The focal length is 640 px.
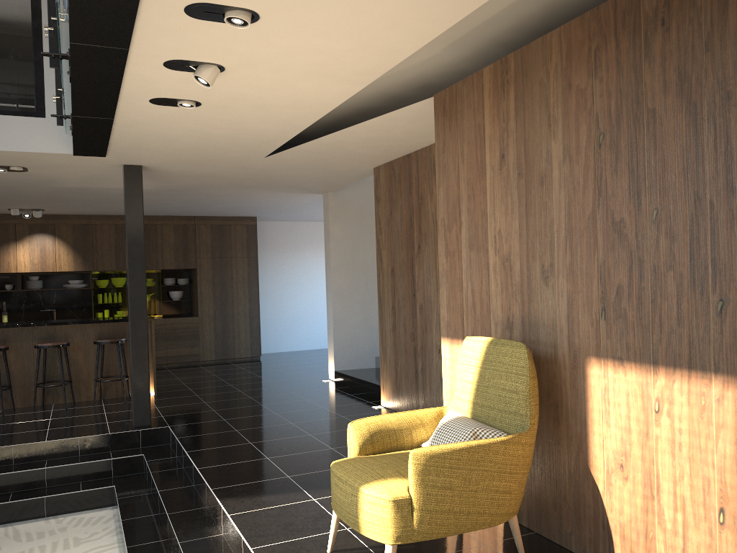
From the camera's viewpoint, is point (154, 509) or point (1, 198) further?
point (1, 198)

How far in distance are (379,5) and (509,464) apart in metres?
2.22

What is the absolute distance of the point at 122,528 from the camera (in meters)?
4.78

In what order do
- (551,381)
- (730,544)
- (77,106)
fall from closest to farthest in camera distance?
(730,544)
(551,381)
(77,106)

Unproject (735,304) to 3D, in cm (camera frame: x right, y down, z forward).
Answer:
(140, 7, 243)

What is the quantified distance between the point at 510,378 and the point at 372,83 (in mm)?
2897

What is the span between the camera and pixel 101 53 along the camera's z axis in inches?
133

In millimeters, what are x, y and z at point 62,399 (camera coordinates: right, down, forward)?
(-3873, 1451, 8072)

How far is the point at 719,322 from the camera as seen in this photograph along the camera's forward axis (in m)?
2.49

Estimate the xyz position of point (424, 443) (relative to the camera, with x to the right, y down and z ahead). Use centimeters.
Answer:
(31, 87, 351)

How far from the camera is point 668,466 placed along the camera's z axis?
2.73m

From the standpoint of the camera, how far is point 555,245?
332 centimetres

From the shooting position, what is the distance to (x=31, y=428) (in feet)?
21.8

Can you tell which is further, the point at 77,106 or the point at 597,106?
the point at 77,106

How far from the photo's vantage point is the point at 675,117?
8.66 ft

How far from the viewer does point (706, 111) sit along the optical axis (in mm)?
2511

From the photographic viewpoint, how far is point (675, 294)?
105 inches

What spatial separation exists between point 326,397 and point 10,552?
3815 mm

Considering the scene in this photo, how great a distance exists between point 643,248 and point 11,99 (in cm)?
2640

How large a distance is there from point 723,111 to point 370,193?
22.8 ft

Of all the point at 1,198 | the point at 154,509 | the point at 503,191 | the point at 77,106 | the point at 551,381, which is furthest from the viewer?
the point at 1,198

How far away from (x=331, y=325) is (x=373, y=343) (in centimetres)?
66

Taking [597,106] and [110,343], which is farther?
[110,343]
